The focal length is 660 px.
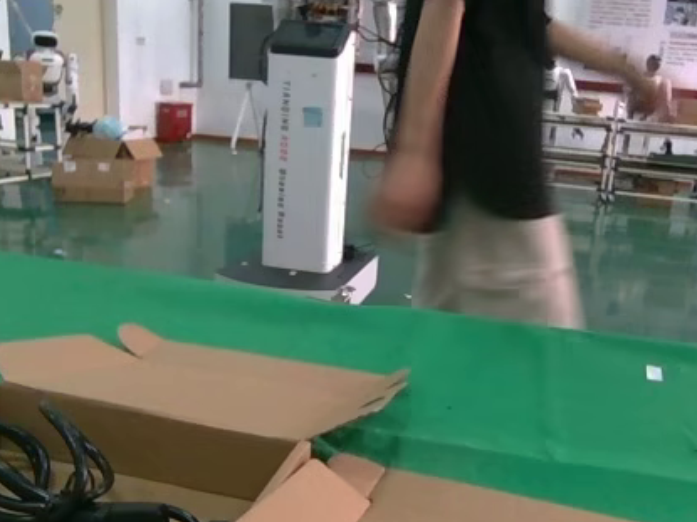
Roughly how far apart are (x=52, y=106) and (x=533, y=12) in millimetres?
5089

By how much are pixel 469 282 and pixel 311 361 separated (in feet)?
1.643

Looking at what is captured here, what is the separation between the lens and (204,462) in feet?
1.526

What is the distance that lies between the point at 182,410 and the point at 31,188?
5.393 metres

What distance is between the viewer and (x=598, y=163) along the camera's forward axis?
5902 millimetres

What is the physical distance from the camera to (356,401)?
1.840ft

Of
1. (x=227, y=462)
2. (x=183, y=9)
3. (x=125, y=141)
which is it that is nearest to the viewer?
(x=227, y=462)

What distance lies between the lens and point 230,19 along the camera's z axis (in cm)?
686.9

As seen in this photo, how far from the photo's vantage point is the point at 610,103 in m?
6.042

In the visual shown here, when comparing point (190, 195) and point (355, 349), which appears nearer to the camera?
point (355, 349)

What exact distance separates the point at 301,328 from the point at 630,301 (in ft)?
9.943

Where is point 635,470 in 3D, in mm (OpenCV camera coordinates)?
(225, 165, 494)

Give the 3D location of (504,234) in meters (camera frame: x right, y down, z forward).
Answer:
(0.262, -0.045, 1.083)

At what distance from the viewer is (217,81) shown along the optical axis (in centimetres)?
733.0

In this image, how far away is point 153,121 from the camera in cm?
710.7

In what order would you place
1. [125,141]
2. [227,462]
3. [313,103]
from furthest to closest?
1. [125,141]
2. [313,103]
3. [227,462]

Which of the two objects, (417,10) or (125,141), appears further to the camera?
(125,141)

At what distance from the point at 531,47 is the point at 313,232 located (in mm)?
1704

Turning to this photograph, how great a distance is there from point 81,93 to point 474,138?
6.083 meters

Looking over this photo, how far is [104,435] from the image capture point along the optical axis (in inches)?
19.18

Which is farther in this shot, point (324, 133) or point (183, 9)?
point (183, 9)

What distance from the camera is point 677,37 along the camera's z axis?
593.4 cm

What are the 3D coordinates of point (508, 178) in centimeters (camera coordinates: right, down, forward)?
(26.1, -13.5, 105.7)
